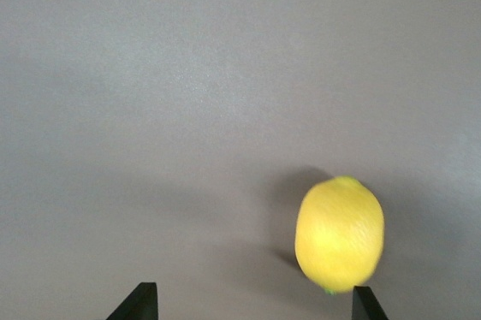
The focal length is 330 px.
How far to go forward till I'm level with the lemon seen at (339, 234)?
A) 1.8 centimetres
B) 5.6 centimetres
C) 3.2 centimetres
B) 5.6 centimetres
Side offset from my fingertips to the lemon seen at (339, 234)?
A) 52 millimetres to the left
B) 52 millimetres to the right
B) 52 millimetres to the right
